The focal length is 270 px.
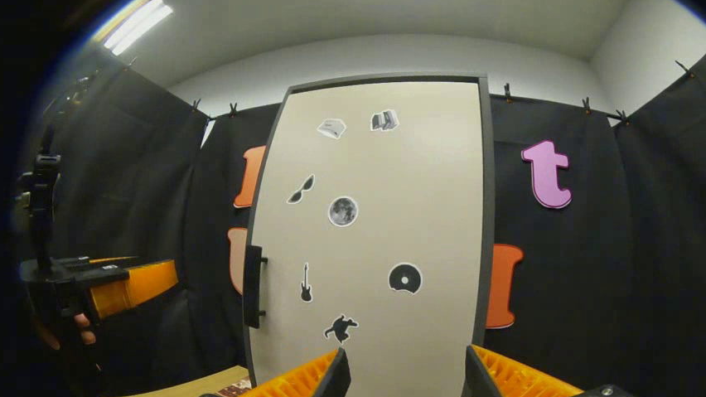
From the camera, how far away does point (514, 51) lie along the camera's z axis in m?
1.195

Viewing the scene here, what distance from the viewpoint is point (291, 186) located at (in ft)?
1.604

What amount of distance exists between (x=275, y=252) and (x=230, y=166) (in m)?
0.772

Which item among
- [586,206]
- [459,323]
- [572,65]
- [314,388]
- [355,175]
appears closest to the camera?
[314,388]

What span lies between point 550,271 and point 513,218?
23.4cm

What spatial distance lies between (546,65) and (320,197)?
5.420 ft

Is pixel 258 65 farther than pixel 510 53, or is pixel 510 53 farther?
pixel 258 65

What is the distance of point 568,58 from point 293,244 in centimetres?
196.5

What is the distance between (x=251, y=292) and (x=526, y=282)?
75.4 cm

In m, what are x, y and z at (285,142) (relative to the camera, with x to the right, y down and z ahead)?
(-0.140, -0.131, 0.523)

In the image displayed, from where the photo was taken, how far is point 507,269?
651 millimetres

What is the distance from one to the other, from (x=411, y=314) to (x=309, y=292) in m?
0.176

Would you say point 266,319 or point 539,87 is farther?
point 539,87

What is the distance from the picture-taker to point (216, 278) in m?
0.940

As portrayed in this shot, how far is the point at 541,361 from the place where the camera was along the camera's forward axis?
535mm

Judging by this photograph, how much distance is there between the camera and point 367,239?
41.4 cm

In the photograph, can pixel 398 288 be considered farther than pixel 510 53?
No

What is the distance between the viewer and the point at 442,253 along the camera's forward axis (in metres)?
0.370

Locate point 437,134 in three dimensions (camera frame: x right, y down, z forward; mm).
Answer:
(138, -126, 425)

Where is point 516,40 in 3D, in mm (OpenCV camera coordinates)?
(965, -1244, 1206)

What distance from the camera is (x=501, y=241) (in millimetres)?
704

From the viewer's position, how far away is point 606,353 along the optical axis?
40.4 centimetres

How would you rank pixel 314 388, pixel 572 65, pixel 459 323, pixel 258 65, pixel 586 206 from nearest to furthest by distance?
1. pixel 314 388
2. pixel 459 323
3. pixel 586 206
4. pixel 572 65
5. pixel 258 65
